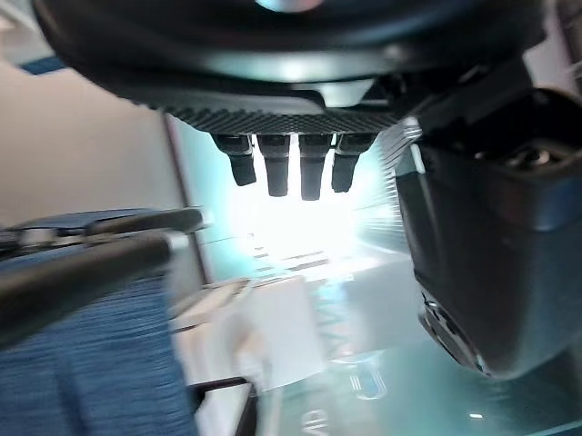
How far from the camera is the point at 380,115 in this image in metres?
0.068

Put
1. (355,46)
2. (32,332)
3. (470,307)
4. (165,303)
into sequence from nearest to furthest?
(355,46), (470,307), (32,332), (165,303)

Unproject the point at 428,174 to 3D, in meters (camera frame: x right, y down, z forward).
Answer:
(0.027, -0.012, 0.060)

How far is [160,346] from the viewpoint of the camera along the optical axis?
9.83 inches

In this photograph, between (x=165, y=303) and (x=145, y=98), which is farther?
(x=165, y=303)

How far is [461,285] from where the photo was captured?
0.067 m

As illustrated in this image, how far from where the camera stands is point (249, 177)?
14.9cm

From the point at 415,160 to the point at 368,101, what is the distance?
0.017m

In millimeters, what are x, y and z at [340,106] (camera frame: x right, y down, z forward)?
(8, -28, 63)

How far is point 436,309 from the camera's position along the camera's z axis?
0.082 meters

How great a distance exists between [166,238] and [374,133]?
0.697ft

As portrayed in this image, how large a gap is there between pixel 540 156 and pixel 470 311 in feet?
0.128

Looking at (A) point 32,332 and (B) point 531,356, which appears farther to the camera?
(A) point 32,332

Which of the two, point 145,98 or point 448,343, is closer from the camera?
point 145,98

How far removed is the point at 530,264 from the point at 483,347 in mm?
32

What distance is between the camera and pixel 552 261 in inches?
1.96

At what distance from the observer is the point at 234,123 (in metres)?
0.070

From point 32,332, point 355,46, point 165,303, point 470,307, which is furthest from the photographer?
point 165,303

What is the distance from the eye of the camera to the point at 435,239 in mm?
67

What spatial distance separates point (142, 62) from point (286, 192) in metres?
0.106

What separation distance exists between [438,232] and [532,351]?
3.5 cm

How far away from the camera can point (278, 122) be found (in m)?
0.070

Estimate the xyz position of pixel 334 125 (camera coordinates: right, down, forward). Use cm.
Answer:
(0.8, -2.8, 7.4)
